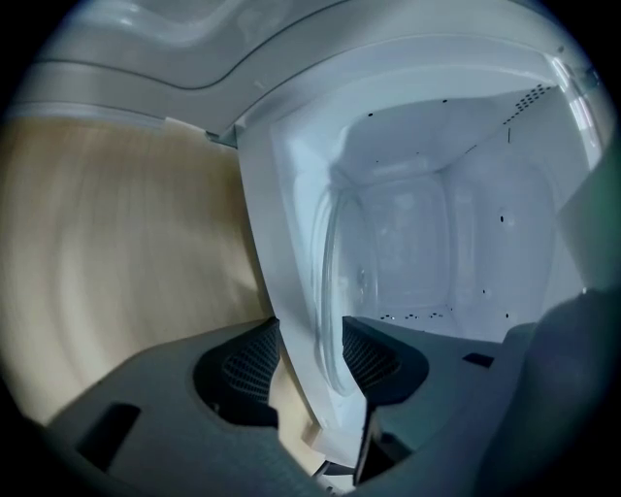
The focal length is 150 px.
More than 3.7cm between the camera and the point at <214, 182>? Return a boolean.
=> true
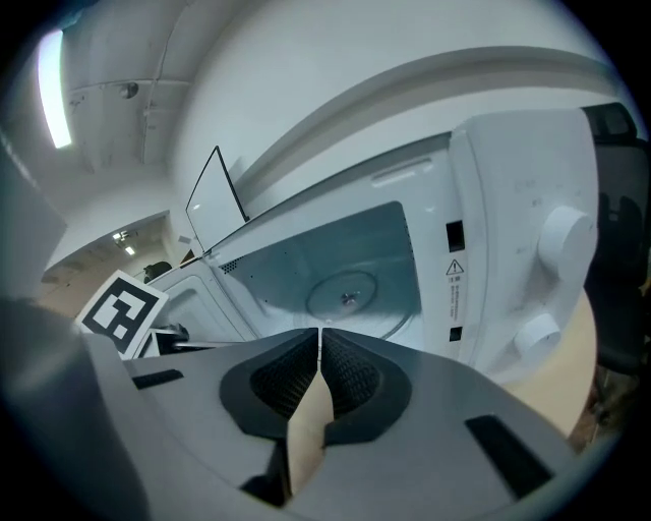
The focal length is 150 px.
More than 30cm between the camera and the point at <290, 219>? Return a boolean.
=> false
